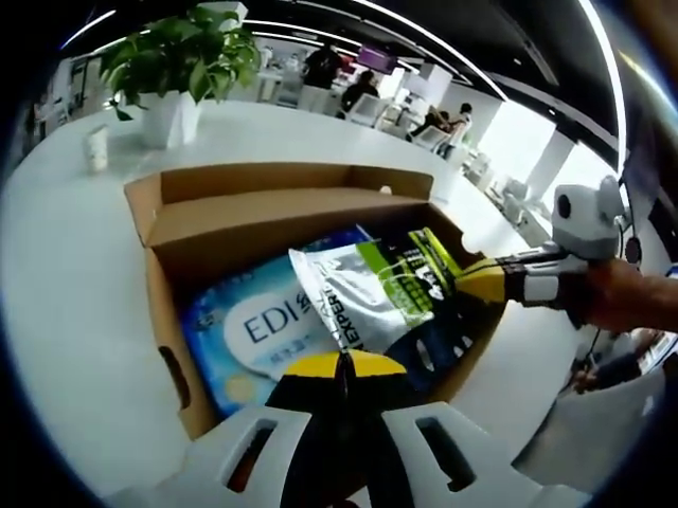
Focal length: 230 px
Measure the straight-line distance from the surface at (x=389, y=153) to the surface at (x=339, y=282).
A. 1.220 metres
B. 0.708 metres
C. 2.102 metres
B.
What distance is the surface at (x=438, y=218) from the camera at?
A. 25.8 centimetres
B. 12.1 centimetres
A.
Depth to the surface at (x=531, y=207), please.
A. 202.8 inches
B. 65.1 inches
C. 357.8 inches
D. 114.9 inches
D.
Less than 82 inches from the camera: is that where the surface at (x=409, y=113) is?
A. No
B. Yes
A.
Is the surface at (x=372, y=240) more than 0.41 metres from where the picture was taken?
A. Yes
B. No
B.
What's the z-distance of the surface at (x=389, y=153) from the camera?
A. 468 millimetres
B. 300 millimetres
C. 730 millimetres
C.
